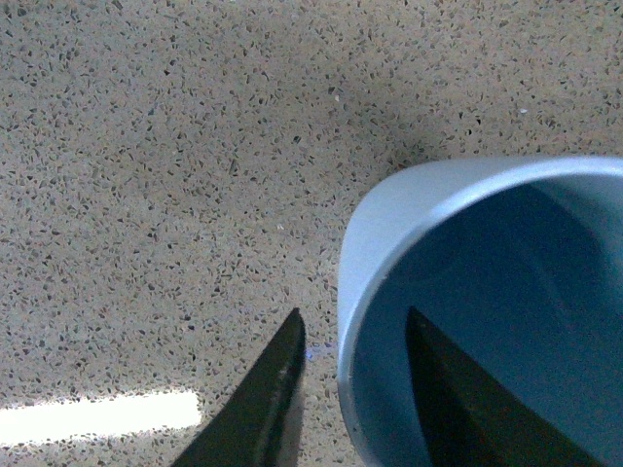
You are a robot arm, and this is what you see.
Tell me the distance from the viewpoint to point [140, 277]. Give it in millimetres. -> 172 millimetres.
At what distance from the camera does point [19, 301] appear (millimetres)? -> 171 millimetres.
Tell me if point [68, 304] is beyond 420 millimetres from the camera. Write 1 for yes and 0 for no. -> 0
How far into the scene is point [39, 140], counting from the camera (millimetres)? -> 165 millimetres.
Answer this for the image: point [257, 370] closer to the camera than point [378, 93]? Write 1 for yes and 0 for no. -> 1
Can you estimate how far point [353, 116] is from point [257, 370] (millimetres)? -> 127 millimetres.
